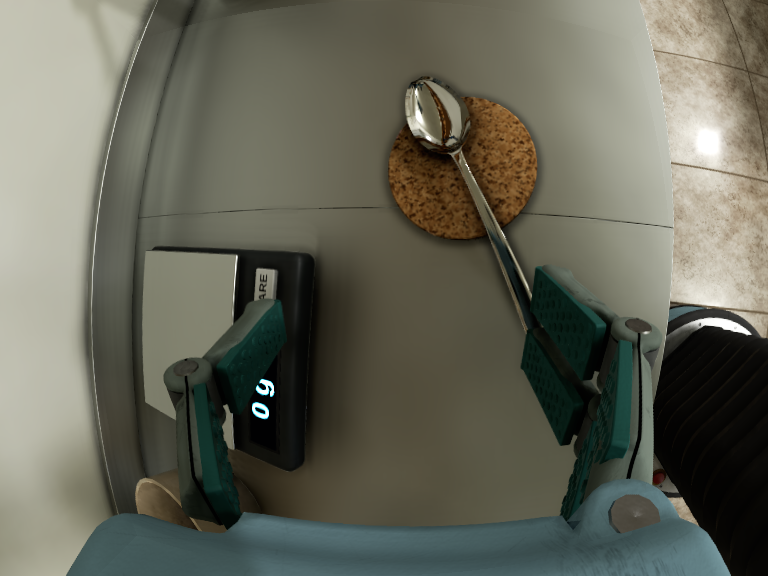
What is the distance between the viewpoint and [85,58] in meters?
0.264

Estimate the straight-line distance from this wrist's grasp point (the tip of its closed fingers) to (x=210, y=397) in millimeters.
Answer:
70

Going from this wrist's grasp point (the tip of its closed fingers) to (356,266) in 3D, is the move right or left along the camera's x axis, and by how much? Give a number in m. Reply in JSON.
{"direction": "left", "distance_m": 0.027}

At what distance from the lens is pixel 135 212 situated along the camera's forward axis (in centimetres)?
36.9

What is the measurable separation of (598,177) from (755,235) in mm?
1162

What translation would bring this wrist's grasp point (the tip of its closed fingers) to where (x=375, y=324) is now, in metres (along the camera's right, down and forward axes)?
(-0.014, 0.009, 0.123)

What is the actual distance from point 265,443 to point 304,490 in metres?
0.065

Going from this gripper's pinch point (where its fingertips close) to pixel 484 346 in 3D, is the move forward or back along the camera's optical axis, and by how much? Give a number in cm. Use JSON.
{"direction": "forward", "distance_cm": 9.4}

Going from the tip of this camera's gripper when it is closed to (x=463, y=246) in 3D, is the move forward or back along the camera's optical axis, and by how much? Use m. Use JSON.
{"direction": "forward", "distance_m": 0.099}

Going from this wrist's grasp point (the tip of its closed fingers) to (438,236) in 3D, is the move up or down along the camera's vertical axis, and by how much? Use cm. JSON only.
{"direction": "up", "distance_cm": 4.9}

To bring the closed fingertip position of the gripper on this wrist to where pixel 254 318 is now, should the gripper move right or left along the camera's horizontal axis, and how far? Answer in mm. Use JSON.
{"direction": "left", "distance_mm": 52}

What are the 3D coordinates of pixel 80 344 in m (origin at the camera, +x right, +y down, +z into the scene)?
(-0.357, 0.066, 0.323)

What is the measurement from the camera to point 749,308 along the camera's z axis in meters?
0.729

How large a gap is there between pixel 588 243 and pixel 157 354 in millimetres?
369

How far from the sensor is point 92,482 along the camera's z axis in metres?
0.319

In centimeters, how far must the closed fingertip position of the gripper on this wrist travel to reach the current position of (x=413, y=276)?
11.5

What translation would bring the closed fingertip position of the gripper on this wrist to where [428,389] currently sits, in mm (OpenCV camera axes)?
(22, 52, 108)

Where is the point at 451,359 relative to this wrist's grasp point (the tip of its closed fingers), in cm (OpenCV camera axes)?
(3.6, 3.0, 10.2)

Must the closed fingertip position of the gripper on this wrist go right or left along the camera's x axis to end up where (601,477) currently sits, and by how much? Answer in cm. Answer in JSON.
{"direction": "right", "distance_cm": 2.7}

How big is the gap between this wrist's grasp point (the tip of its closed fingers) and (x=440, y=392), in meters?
0.121
